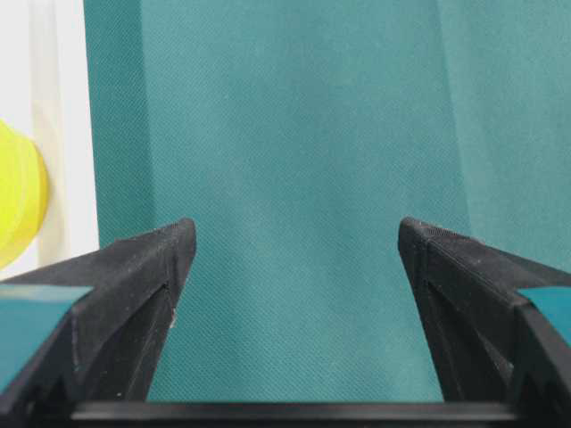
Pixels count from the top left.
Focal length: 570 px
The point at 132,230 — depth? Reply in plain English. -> Around 25.0 centimetres.
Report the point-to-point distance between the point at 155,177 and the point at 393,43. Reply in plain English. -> approx 12.4 centimetres
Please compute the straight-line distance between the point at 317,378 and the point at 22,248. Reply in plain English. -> approx 13.9 centimetres
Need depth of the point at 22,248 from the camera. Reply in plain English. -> 24.7 centimetres.
